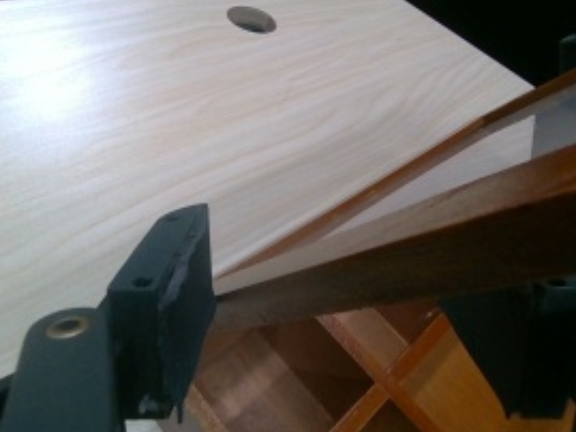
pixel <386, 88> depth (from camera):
43.6 cm.
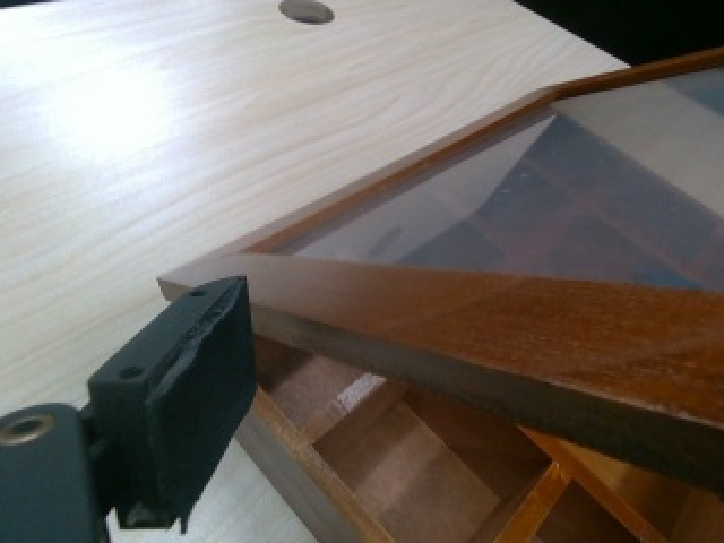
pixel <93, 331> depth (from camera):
22.1 cm.
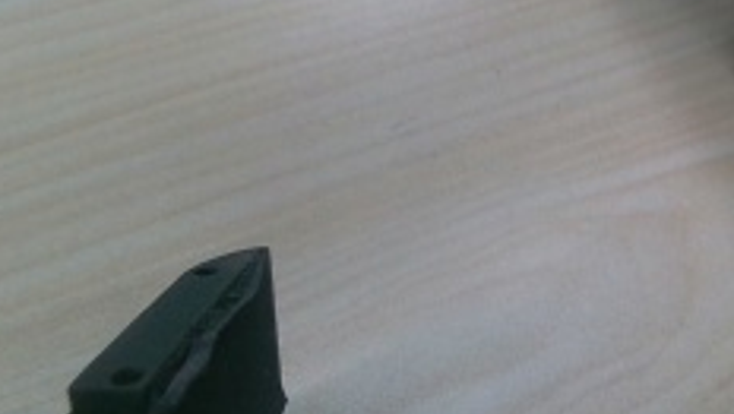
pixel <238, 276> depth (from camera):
8.7 cm.
